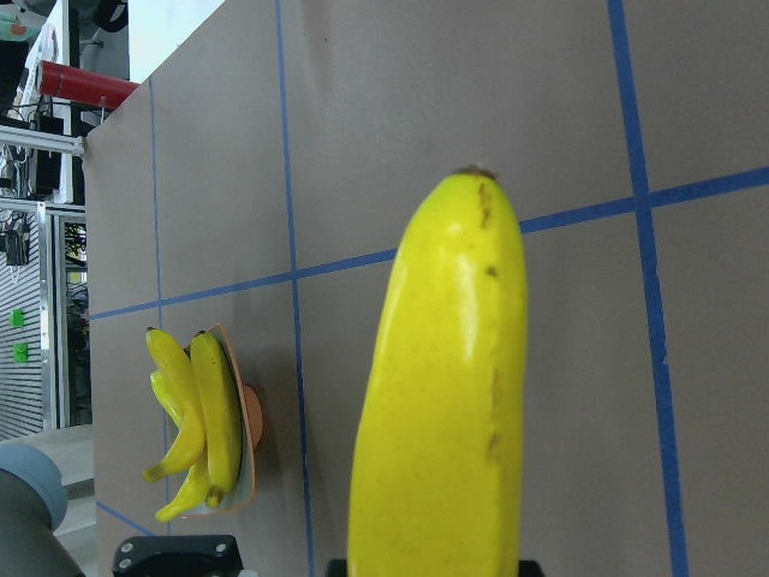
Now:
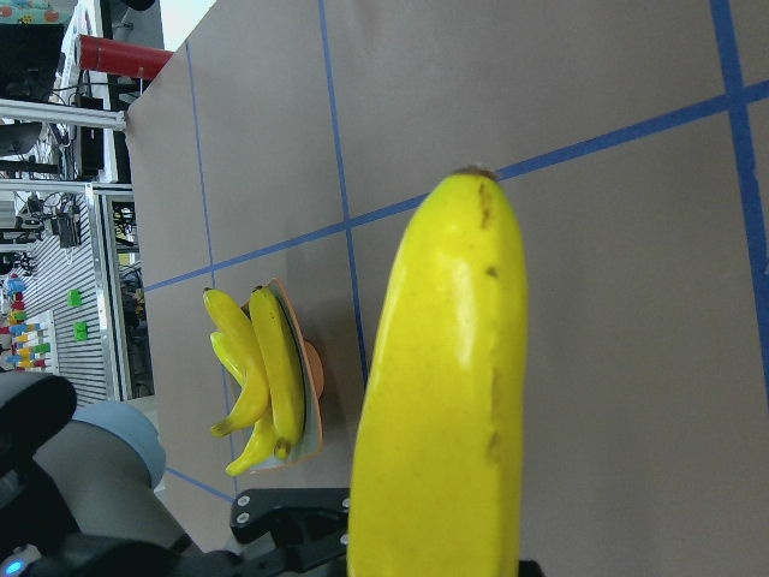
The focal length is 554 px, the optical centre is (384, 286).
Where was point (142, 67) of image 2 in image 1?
[104, 97]
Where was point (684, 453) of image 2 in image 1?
[590, 526]
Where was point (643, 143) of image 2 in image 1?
[563, 232]
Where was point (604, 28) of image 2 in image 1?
[533, 122]
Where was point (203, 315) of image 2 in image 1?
[145, 353]
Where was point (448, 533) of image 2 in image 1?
moved
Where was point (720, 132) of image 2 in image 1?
[628, 230]
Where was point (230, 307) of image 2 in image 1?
[172, 348]
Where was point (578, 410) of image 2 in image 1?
hidden
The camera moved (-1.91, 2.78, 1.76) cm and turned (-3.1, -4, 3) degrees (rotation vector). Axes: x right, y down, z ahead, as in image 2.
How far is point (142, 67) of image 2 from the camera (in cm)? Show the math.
Match in image 1: (104, 97)
Lens distortion: small
Corrected for the turn = (104, 97) rotated by (3.1, 4, -3) degrees = (136, 84)
Shift in y = 84 - 67 = 17 px
Pixels from centre = 84 - 286 = -202 px
Depth = (focal length * move down - pixels from centre * move ahead) / shift = (554 * 2.78 - (-202) * 1.76) / 17 = (1540.12 - (-355.52)) / 17 = 1895.64 / 17 = 111.5 cm
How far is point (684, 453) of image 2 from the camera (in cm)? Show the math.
Match in image 1: (590, 526)
Lens distortion: small
Corrected for the turn = (590, 526) rotated by (3.1, 4, -3) degrees = (642, 486)
Shift in x = 642 - 684 = -42 px
Pixels from centre = 642 - 384 = 258 px
Depth = (focal length * move right - pixels from centre * move ahead) / shift = (554 * (-1.91) - 258 * 1.76) / (-42) = (-1058.14 - 454.08) / (-42) = -1512.22 / (-42) = 36.0 cm
